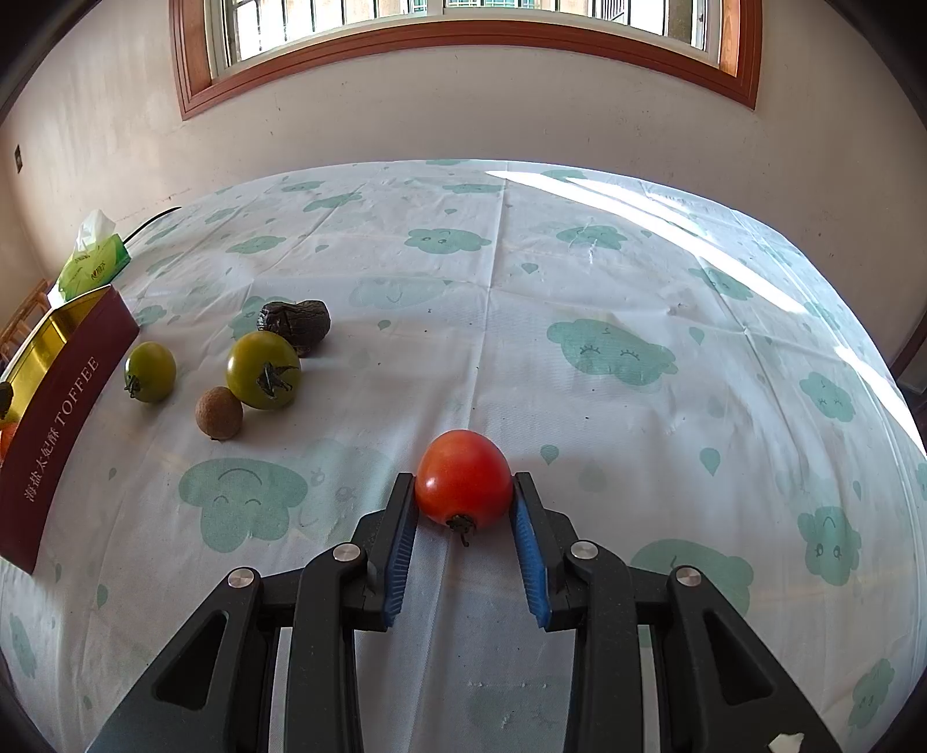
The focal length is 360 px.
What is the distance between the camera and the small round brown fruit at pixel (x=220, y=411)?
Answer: 132 mm
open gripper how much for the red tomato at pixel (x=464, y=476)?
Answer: 32 mm
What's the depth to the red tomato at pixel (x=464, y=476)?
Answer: 103 mm
